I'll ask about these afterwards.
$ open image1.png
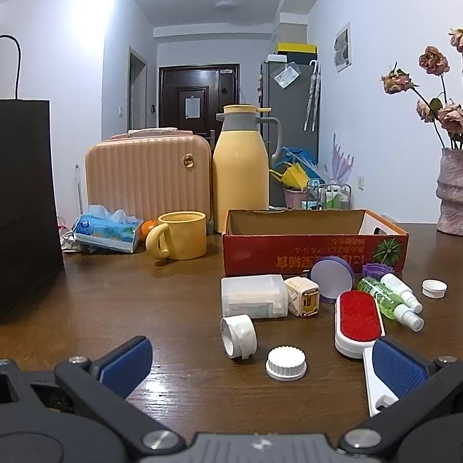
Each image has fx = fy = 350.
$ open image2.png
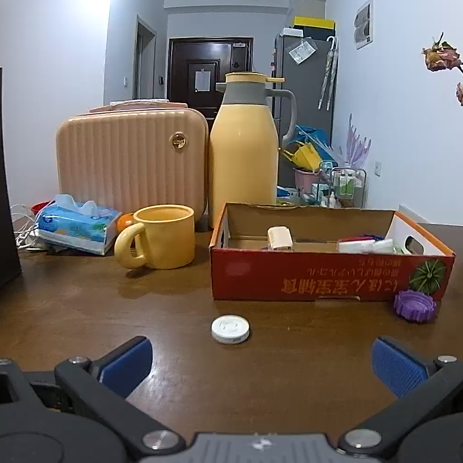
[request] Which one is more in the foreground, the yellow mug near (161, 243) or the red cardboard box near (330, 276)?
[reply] the red cardboard box
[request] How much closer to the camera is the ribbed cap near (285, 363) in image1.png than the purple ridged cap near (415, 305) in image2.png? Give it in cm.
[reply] 7.1 centimetres
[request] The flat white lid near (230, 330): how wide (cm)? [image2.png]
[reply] 4.1 centimetres
